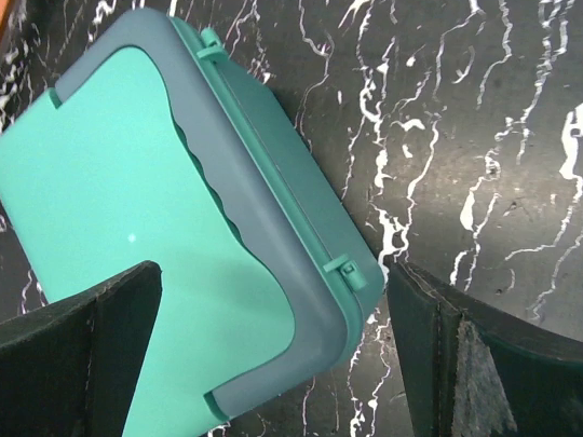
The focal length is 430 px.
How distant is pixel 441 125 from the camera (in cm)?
31.3

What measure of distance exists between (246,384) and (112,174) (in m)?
0.127

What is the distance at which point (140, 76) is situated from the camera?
0.709 ft

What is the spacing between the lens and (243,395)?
0.200m

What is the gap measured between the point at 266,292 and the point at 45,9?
0.429m

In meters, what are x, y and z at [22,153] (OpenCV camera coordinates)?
(-0.156, -0.038, 0.246)

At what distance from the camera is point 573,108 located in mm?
283

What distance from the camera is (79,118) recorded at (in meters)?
0.231

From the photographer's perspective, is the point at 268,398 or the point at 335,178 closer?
the point at 268,398

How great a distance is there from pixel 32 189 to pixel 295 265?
0.164 m

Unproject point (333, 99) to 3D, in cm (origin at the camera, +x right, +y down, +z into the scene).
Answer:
(3.3, -9.5, 34.0)

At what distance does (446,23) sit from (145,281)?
0.289 meters

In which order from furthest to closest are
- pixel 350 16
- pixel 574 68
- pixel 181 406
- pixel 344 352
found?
1. pixel 350 16
2. pixel 574 68
3. pixel 181 406
4. pixel 344 352

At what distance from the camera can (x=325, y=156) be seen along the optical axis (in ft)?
1.123

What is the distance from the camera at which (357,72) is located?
1.092 feet

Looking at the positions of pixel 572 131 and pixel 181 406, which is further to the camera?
pixel 572 131

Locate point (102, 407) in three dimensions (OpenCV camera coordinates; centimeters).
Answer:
(-4.5, 4.5, 10.1)

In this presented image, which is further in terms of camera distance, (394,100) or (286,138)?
(394,100)

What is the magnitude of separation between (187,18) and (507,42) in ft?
0.882

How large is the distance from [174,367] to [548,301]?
0.251 meters

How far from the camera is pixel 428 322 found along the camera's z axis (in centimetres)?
10.7

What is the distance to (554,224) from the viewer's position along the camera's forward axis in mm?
289

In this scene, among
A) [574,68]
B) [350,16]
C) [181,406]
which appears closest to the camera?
[181,406]
